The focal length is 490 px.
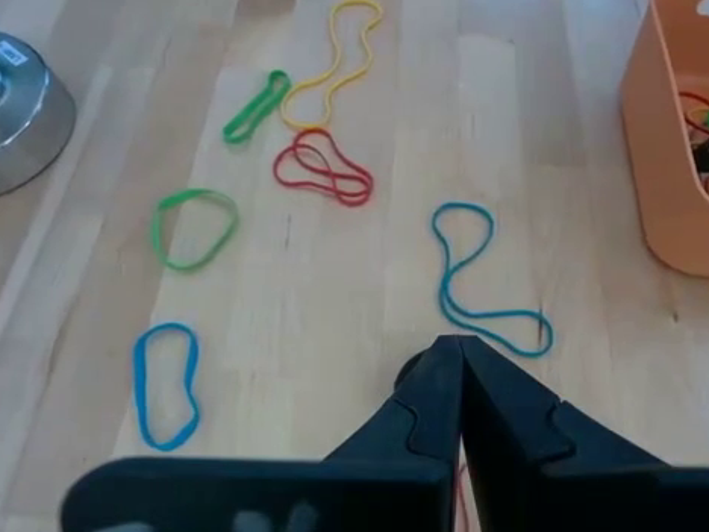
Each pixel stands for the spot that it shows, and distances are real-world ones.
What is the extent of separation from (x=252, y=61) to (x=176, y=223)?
153 millimetres

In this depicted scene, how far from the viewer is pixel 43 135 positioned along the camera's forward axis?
34.6 cm

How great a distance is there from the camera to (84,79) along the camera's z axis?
1.284 feet

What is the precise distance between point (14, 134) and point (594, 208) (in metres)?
0.386

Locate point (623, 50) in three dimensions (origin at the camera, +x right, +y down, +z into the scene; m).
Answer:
(0.227, -0.182, 0.396)

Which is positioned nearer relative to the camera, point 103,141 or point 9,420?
point 9,420

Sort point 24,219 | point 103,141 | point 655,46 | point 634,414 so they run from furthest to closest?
point 103,141
point 24,219
point 655,46
point 634,414

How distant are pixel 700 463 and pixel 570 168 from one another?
8.06 inches

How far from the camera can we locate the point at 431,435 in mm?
62

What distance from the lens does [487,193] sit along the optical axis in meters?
0.337

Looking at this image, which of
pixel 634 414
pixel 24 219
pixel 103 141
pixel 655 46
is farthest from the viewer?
pixel 103 141

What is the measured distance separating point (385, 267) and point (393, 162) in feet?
0.273

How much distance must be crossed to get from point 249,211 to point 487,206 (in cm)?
16.1

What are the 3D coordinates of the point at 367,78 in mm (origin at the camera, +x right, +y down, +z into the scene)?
(11, -148, 387)

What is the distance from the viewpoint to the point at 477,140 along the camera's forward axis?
35.8cm

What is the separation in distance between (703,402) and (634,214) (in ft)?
0.427

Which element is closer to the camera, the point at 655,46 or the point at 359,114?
the point at 655,46

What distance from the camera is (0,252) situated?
1.075 ft

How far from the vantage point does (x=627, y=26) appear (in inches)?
16.10

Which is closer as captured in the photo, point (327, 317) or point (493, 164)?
point (327, 317)

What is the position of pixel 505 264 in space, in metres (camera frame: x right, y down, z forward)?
(0.098, -0.001, 0.312)

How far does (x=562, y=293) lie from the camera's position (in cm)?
30.2

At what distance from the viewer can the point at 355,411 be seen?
27.6cm
